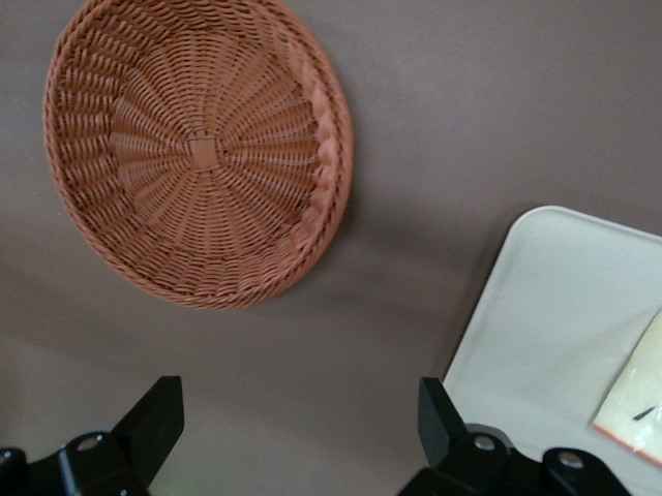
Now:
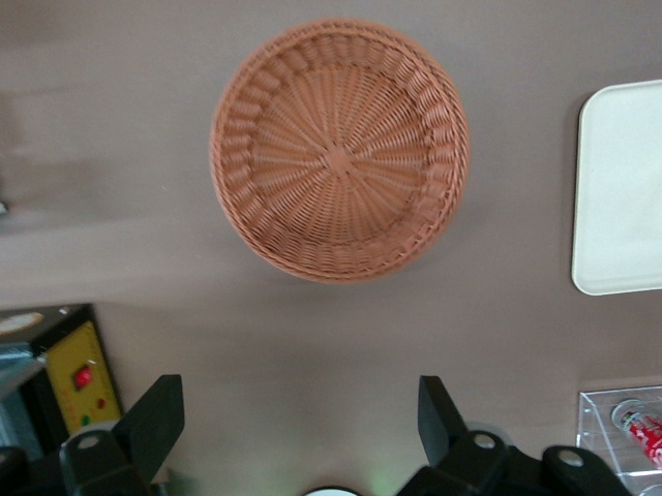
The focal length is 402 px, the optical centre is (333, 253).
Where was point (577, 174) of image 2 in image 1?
[484, 293]
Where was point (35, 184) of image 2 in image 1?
out of view
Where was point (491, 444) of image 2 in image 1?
on the gripper
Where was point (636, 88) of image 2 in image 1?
[593, 223]
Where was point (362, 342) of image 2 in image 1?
[179, 365]
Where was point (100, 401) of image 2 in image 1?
out of view
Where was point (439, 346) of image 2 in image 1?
[260, 409]
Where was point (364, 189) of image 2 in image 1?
[227, 199]
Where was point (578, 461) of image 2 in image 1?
on the gripper
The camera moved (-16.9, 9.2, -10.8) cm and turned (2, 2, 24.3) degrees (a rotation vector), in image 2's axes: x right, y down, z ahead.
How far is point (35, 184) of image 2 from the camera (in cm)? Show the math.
Match in image 1: out of view, so can't triangulate
Estimated depth ≈ 52.9 cm
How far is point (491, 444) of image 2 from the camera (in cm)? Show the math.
Match in image 1: it moves with the camera, so can't triangulate
Estimated depth ≈ 10.1 cm
